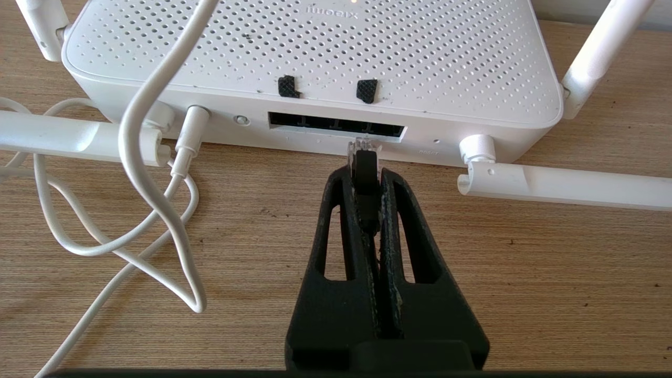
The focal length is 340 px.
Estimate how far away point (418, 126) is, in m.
0.14
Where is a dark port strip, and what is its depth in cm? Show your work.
Pixel: (336, 126)
Edges: (269, 119), (402, 131)
Span in pixels = sqrt((402 - 269)^2 + (131 - 119)^2) = 134 px
Real span: about 5.6 cm
Depth = focal length * real span / span in pixels = 340 * 5.6 / 134 = 14.2 cm
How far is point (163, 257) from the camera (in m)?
0.13
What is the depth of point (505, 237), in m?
0.15
